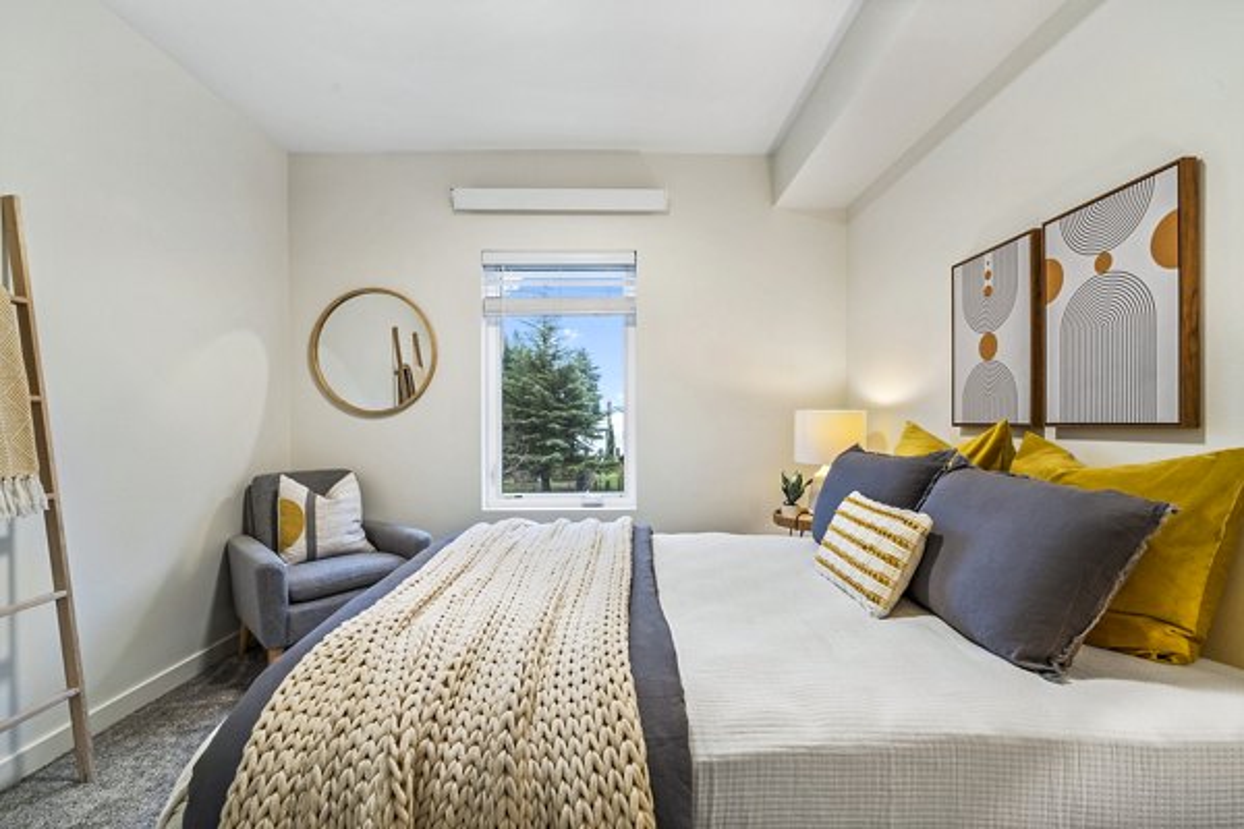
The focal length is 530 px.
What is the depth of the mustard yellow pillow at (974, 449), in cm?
173.3
